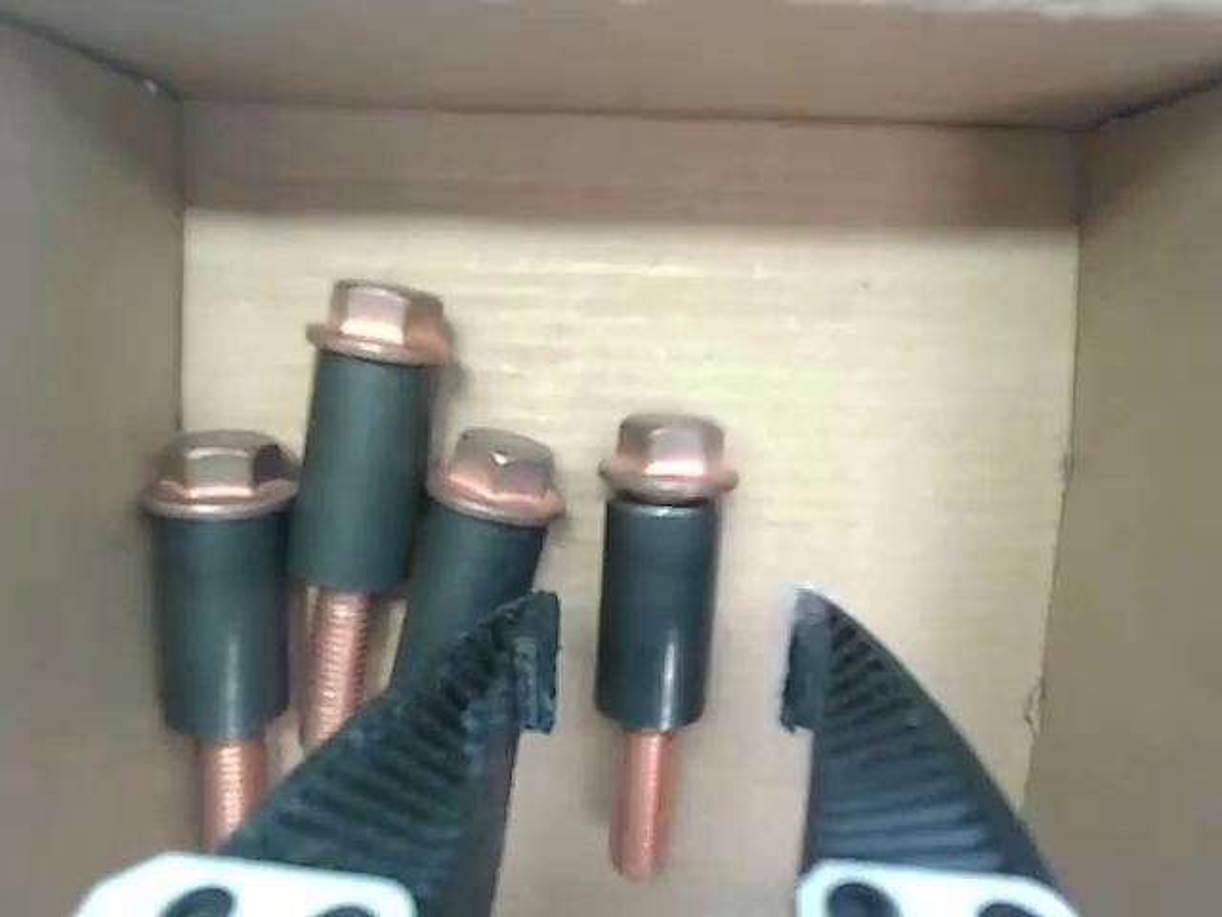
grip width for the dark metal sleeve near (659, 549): 1.7 cm.
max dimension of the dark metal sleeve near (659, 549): 3.4 cm.
